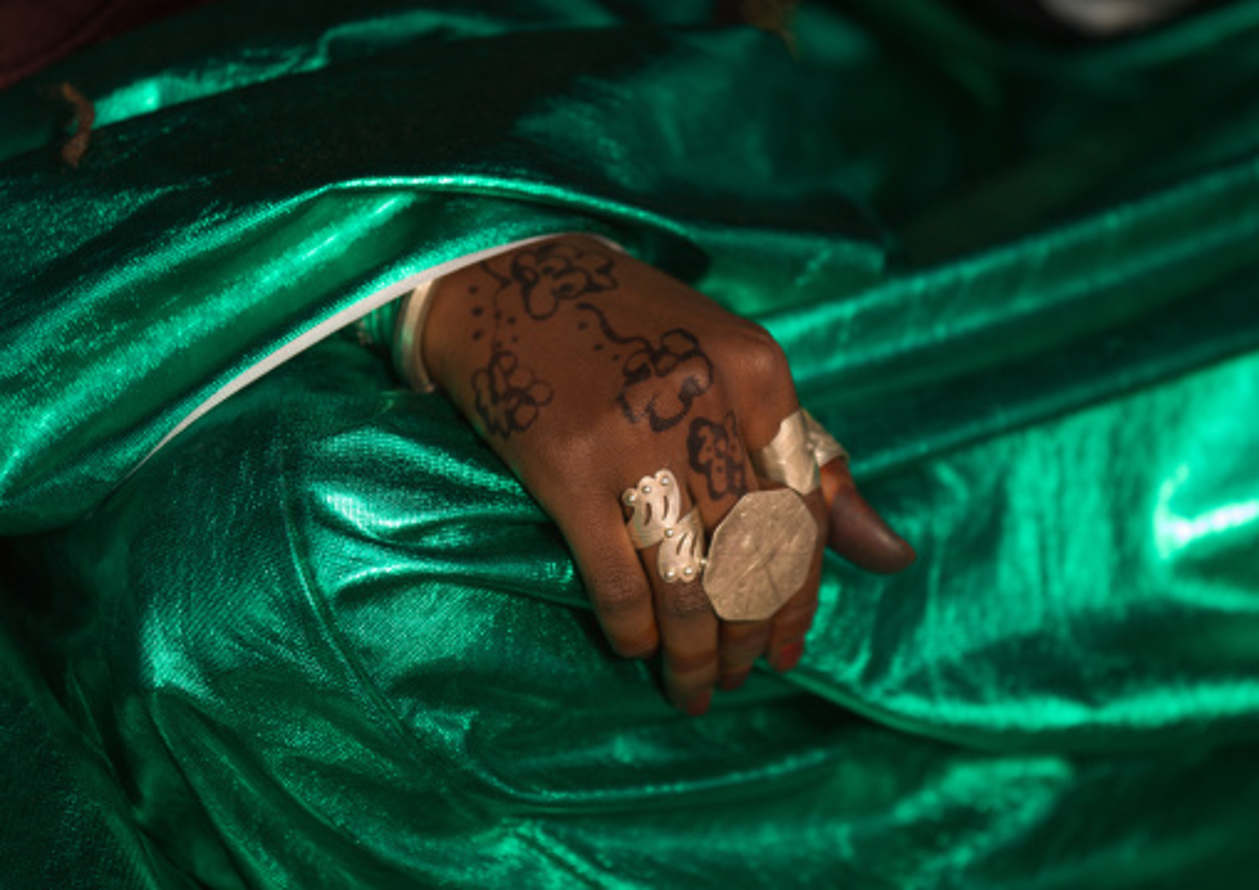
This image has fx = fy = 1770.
How far does the ring on index finger at pixel column 665, row 526 lie from the point of view of this shot, in mm? Format: JSON
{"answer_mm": 396}
Estimate, in the real 3D scene, the distance from the ring on index finger at pixel column 665, row 526 to the silver jewelry at pixel column 759, row 556. In mm, please. Format: JSON
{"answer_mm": 24}
